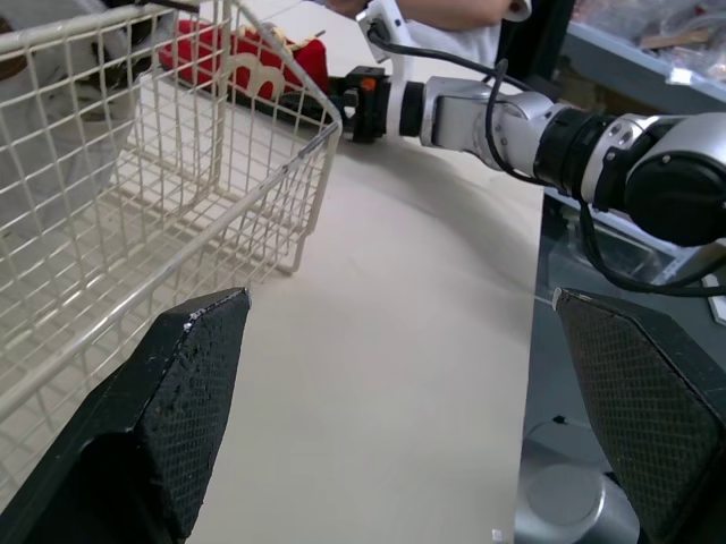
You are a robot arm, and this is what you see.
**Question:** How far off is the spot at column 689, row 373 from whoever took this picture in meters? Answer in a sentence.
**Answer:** The depth is 0.063m.

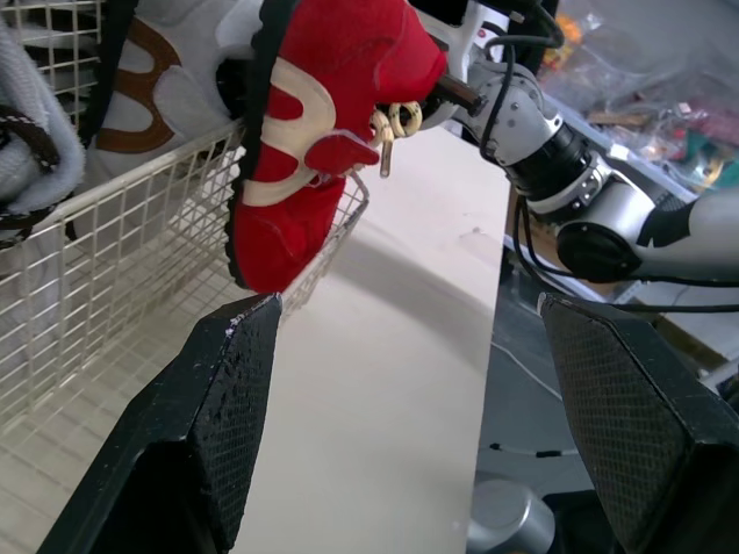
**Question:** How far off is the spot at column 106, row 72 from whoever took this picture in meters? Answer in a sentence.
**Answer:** The depth is 0.203m.

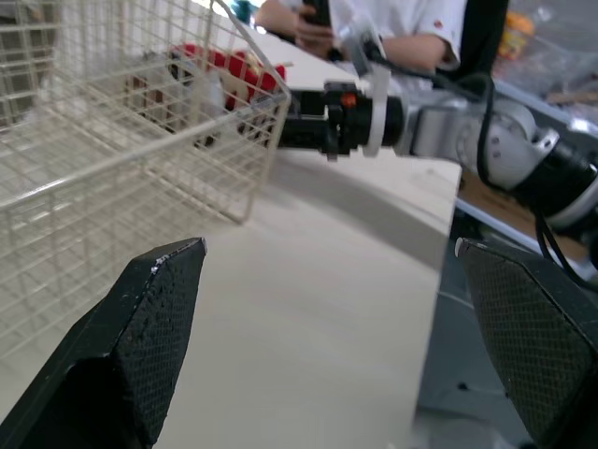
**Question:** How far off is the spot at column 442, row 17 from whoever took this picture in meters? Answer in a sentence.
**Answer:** The depth is 0.949m.

